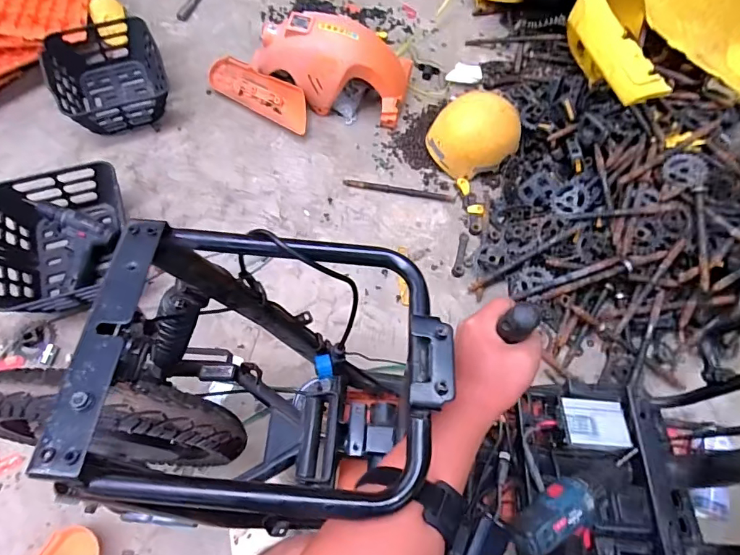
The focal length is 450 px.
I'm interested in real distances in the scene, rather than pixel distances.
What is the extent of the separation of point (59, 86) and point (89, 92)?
11.3 centimetres

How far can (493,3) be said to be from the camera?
1652 millimetres

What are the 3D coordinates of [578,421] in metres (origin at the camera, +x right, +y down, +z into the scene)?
(0.314, 0.217, 0.705)

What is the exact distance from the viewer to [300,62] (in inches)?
48.86

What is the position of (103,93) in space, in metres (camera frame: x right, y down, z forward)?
(-0.786, -0.544, 1.298)

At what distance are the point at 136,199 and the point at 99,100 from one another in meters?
0.415

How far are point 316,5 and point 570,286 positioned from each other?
1.279 metres

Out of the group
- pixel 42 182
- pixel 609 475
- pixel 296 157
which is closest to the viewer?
pixel 609 475

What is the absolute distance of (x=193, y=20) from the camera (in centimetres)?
150.7

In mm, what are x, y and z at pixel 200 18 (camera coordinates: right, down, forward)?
(-576, -878, 1511)

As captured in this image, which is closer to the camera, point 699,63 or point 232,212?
point 232,212

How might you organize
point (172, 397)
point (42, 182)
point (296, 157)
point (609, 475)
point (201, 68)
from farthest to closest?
point (201, 68), point (296, 157), point (42, 182), point (609, 475), point (172, 397)

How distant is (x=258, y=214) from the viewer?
1.153 meters

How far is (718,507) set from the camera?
941 mm

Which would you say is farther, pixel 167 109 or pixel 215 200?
pixel 167 109

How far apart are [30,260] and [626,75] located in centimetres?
137.5

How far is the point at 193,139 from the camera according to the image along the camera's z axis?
49.83 inches

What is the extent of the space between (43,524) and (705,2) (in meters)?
1.971

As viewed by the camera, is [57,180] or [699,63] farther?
[699,63]

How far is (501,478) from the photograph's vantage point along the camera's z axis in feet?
2.126

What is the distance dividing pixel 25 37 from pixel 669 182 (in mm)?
1757

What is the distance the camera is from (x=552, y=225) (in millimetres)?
1142

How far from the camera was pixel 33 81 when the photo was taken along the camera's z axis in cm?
129.5
